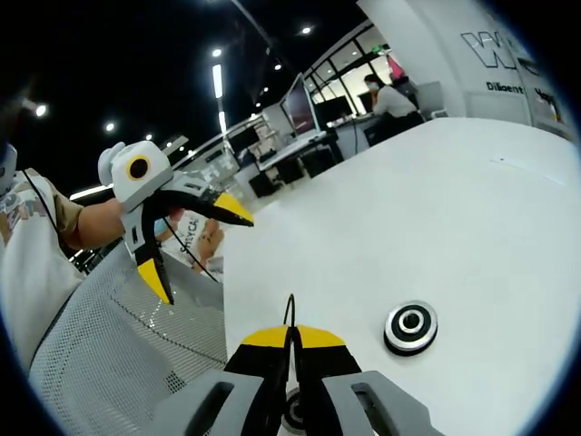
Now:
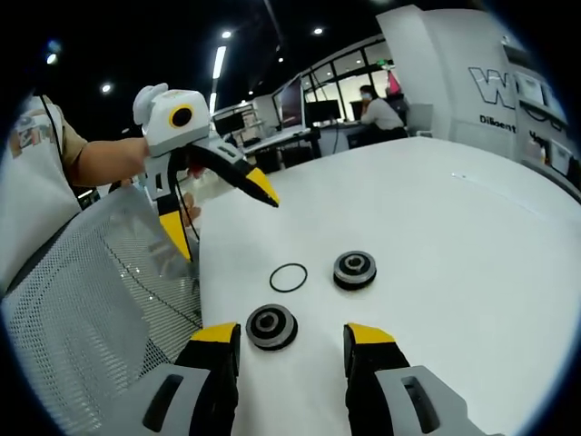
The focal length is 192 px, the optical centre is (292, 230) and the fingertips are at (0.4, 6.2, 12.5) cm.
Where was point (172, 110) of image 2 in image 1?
[128, 165]
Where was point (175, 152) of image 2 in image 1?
[147, 201]
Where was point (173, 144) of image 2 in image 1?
[142, 195]
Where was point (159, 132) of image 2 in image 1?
[124, 188]
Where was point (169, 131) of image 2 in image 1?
[132, 185]
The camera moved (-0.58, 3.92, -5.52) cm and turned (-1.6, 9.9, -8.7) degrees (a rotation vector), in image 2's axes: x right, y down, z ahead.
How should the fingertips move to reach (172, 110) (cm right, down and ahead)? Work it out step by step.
Same point in image 1: (128, 165)
Lens distortion: too large to triangulate
Estimated depth ≈ 13.4 cm
Right of the camera ≈ -11.8 cm
Down from the camera ≈ -11.8 cm
From the fingertips = (right, down, depth) - fingertips = (-11.8, -11.8, 13.4) - (0.4, 6.2, 12.5) = (-12.2, -18.0, 0.9) cm
Between the fingers? no
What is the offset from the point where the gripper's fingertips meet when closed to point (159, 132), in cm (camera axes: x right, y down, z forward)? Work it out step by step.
Same point in image 1: (124, 188)
Lens distortion: too large to triangulate
Estimated depth ≈ 13.8 cm
Right of the camera ≈ -13.3 cm
Down from the camera ≈ -9.8 cm
From the fingertips = (right, down, depth) - fingertips = (-13.3, -9.8, 13.8) - (0.4, 6.2, 12.5) = (-13.7, -16.0, 1.3) cm
Between the fingers? no
